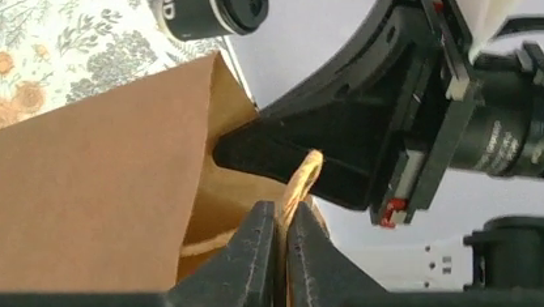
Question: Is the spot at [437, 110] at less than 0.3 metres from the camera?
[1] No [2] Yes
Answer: 2

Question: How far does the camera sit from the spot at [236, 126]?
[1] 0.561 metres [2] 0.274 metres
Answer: 2

